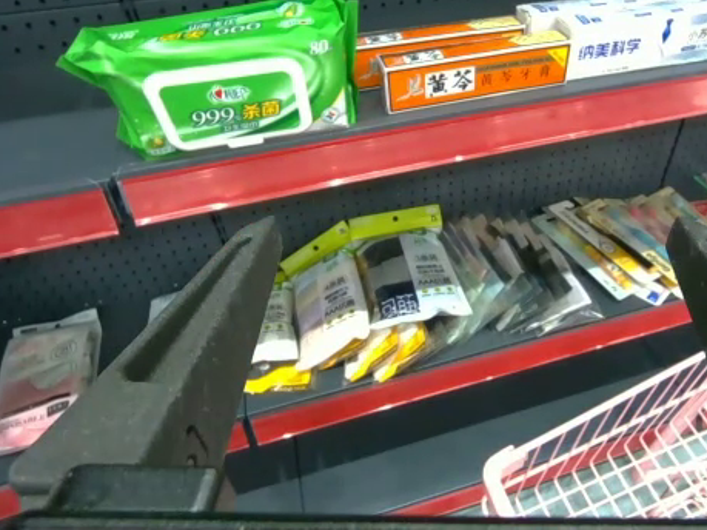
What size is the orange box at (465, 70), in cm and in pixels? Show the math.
True size ≈ 17.6 cm
Opposite edges: (386, 85), (567, 53)
Size in the image = √((567 - 386)² + (85 - 53)²) = 184 px
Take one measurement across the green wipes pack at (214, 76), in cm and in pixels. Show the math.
True size ≈ 10.2 cm
Opposite edges: (204, 12), (225, 146)
Size in the image = √((225 - 204)² + (146 - 12)²) = 136 px
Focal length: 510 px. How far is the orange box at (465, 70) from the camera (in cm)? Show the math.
Distance from the camera = focal length × true size / size in the image = 510 × 17.6 / 184 = 48.8 cm
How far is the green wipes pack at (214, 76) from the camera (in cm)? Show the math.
Distance from the camera = focal length × true size / size in the image = 510 × 10.2 / 136 = 38.2 cm
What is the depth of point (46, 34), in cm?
57.3
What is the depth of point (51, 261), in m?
0.77
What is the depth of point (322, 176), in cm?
45.1
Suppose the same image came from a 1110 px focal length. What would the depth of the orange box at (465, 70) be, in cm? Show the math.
Distance from the camera = focal length × true size / size in the image = 1110 × 17.6 / 184 = 106.2 cm
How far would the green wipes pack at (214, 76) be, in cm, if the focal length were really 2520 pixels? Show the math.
Distance from the camera = focal length × true size / size in the image = 2520 × 10.2 / 136 = 189.0 cm
